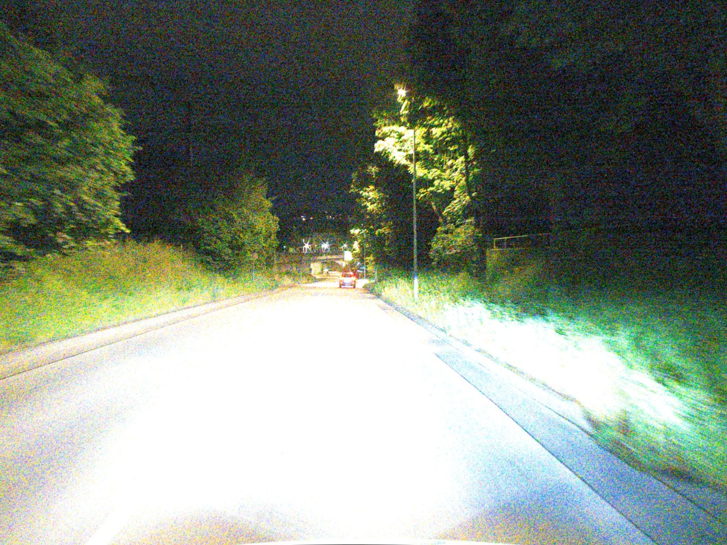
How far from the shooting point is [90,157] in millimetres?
15126

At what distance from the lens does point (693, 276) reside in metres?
11.0

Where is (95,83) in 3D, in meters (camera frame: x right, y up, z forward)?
(-5.73, 3.86, 15.58)

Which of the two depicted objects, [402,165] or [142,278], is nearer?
[142,278]

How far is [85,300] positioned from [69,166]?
170 inches

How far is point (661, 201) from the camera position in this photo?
25.7 metres

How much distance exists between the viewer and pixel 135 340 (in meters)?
15.8

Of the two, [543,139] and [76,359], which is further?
[543,139]

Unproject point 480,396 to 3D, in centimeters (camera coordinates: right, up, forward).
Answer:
(145, -147, 912)

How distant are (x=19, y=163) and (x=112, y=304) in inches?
193

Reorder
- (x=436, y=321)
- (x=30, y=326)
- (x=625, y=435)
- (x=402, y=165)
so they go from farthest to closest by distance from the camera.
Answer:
(x=402, y=165) → (x=436, y=321) → (x=30, y=326) → (x=625, y=435)

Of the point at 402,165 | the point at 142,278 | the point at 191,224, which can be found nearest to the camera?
the point at 142,278

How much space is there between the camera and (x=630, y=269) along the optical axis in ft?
46.2

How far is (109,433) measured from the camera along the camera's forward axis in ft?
22.4

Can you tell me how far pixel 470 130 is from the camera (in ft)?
90.8

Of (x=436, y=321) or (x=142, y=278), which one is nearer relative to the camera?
(x=436, y=321)

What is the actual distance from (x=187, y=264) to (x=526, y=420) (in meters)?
32.7

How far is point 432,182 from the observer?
113ft

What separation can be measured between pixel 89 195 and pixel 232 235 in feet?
85.6

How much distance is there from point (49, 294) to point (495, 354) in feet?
34.9

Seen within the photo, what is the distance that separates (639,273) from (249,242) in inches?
1347

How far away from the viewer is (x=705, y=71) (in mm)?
7990

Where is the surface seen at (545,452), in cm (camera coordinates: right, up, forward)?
(154, -146, 628)
